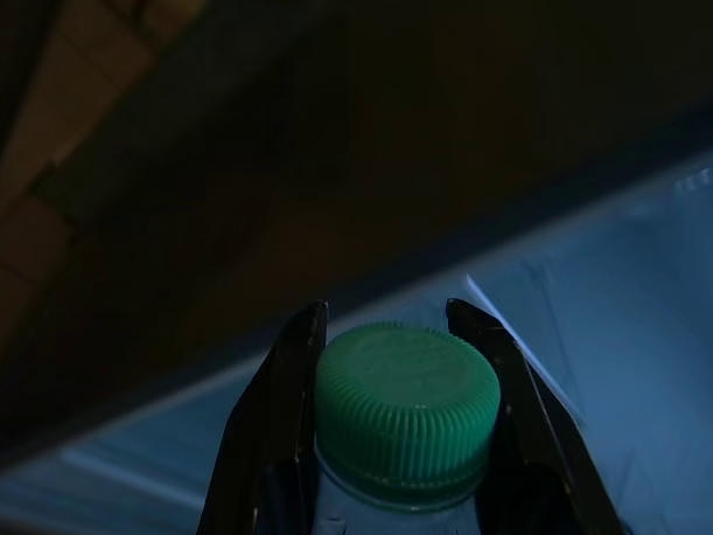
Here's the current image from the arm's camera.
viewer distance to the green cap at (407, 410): 62 millimeters
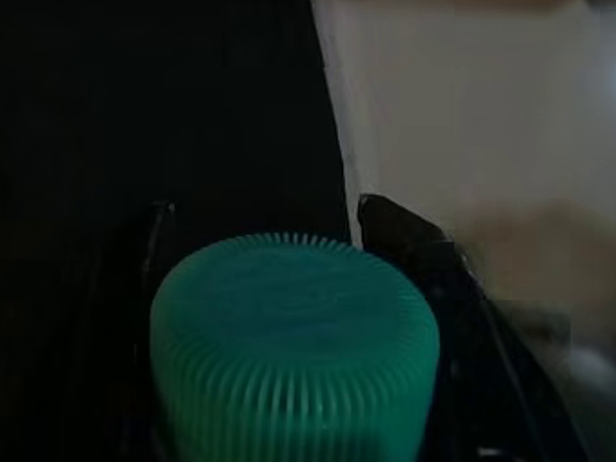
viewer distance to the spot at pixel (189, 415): 67 millimeters
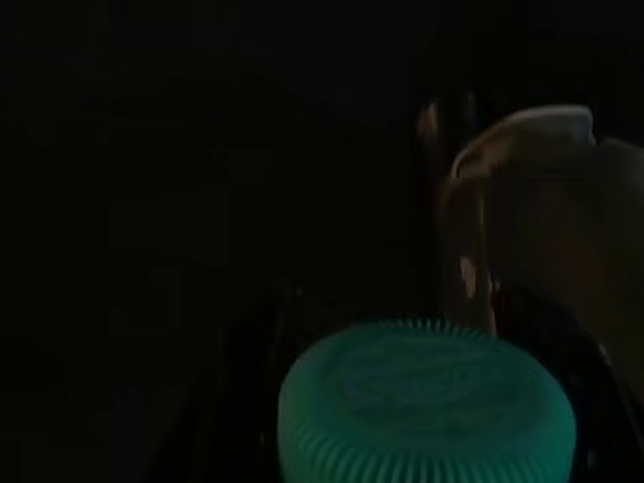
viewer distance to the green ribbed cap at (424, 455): 65 millimeters
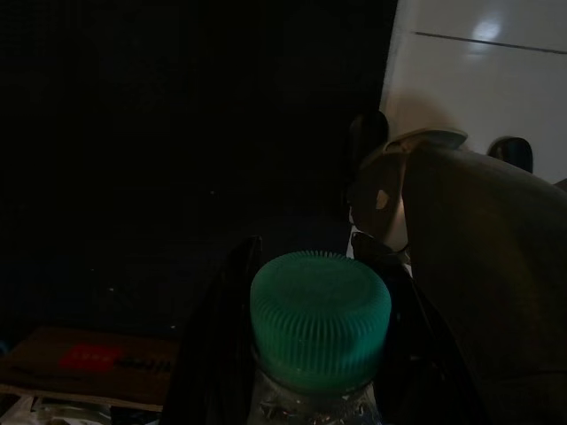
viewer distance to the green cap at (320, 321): 66 millimeters
